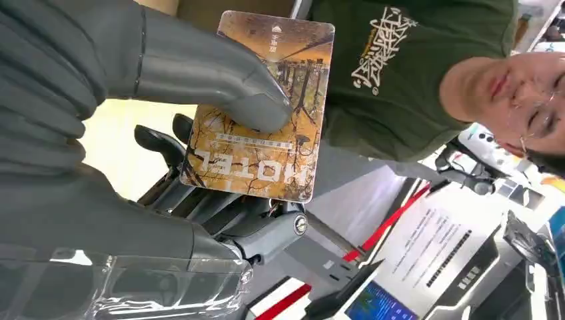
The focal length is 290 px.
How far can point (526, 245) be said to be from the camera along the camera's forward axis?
3.922 metres

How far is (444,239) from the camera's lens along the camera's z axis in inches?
245.95

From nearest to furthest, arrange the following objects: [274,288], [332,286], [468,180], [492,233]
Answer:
[332,286] < [468,180] < [274,288] < [492,233]

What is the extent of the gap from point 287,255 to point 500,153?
132.1cm

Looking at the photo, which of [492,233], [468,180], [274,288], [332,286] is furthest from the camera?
[492,233]

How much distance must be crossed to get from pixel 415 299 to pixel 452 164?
20.389 feet

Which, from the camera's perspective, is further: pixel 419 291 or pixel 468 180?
pixel 419 291

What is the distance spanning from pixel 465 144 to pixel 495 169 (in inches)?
8.57

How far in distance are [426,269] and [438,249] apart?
0.589 meters

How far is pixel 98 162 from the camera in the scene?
0.405m

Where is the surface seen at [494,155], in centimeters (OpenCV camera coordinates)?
(120.3, -4.1, 162.0)

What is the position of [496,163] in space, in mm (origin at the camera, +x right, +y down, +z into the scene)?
(1220, 4, 1628)

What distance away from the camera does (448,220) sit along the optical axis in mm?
6171

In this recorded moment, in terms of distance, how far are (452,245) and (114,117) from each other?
719.2 cm

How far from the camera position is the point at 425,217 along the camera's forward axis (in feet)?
21.321

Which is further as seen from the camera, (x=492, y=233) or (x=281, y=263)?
(x=492, y=233)

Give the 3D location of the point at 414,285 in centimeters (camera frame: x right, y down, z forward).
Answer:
(311.4, 292.3, 679.6)

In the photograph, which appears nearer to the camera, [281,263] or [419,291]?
[281,263]

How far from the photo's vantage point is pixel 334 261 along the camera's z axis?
1.402m

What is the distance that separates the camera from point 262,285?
347.6cm

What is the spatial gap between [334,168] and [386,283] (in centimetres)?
541.7

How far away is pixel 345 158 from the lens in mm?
3371

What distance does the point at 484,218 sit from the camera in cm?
573.1
